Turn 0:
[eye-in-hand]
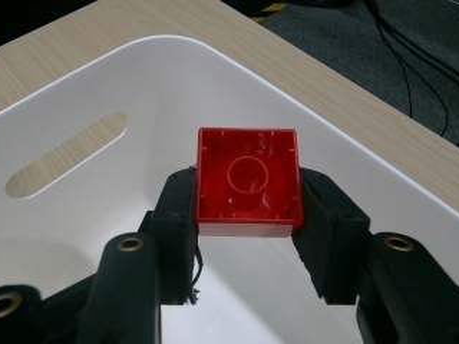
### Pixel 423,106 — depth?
~1227 millimetres.

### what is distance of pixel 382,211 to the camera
~156 millimetres.

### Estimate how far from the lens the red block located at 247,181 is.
~101 millimetres.

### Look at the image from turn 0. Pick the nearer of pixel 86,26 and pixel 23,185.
Pixel 23,185.

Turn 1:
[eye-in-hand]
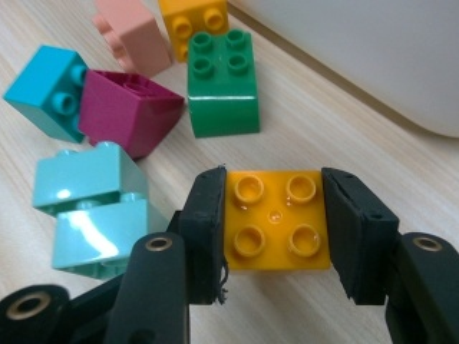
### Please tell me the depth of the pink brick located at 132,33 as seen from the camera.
~147 millimetres.

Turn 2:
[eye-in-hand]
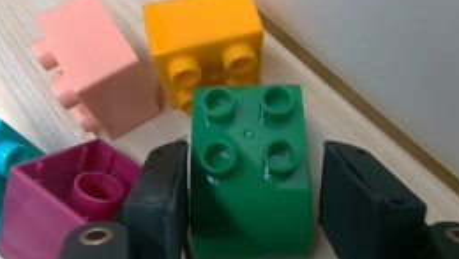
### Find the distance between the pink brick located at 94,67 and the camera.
~102 millimetres.

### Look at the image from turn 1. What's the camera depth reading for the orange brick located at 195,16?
~151 millimetres.

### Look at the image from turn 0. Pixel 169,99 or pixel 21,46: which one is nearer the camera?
Pixel 169,99.

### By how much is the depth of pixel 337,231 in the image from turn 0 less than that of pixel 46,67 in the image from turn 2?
39 millimetres.

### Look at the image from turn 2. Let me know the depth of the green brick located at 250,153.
~96 millimetres.

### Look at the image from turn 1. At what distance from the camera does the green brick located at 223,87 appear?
~139 millimetres.

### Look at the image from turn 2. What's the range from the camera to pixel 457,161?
~100 millimetres.

